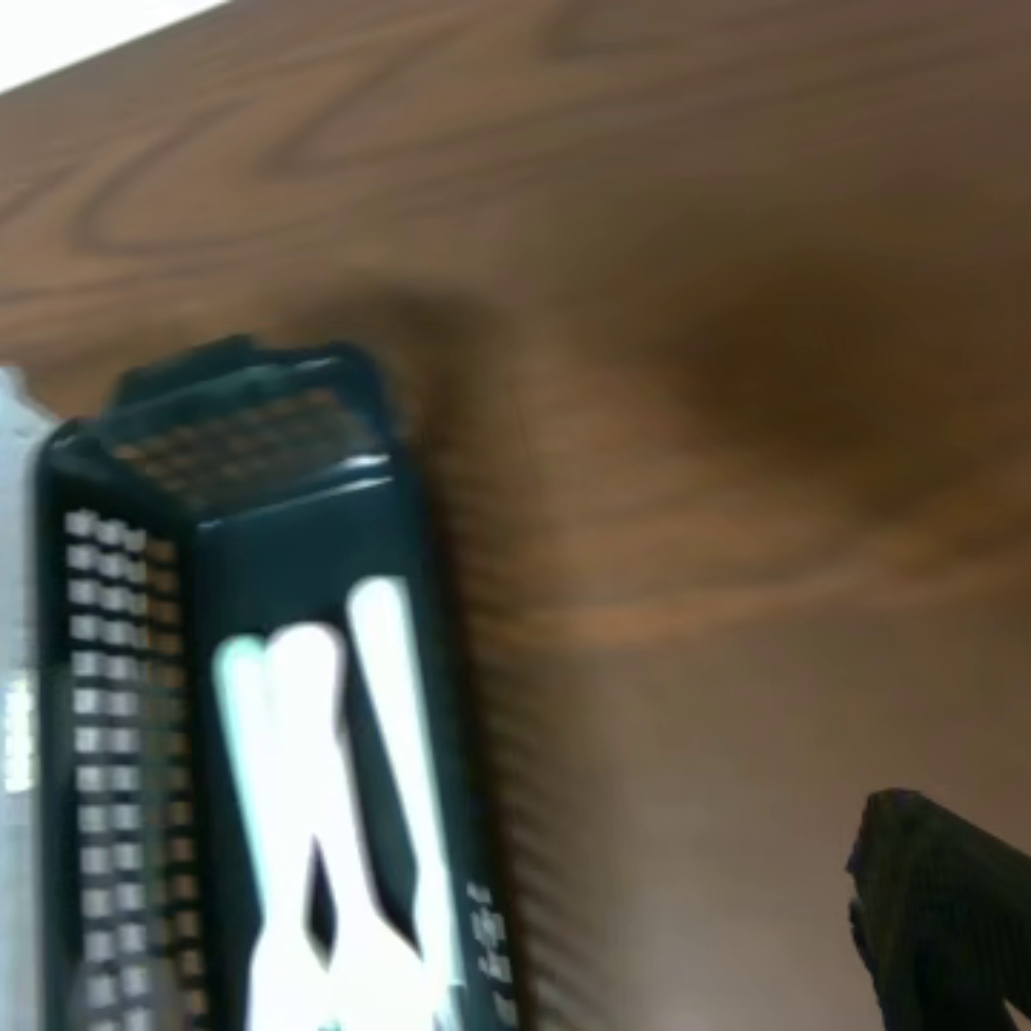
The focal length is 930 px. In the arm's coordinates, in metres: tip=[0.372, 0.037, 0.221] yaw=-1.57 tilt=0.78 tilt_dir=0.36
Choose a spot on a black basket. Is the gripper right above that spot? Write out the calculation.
Black basket: at (227, 499)
Spot straight below the gripper: (646, 811)
Offset right in the picture ≈ -0.147 m
Offset up in the picture ≈ 0.112 m
Picture right, in the arm's axes = (cos(yaw), sin(yaw)) = (cos(-1.57), sin(-1.57)) = (0.001, -1.000)
Picture up, in the arm's axes = (-sin(yaw), cos(yaw)) = (1.000, 0.001)
Move = offset right * picture right + offset up * picture up = -0.147 * (0.001, -1.000) + 0.112 * (1.000, 0.001) = (0.112, 0.147) m
Goal = tip + move = (0.372, 0.037) + (0.112, 0.147) = (0.484, 0.184) m
Distance to move = sqrt(0.112^2 + 0.147^2) = 0.185 m
Lined up (within 0.02 m)? 0.185 >= 0.02, so no
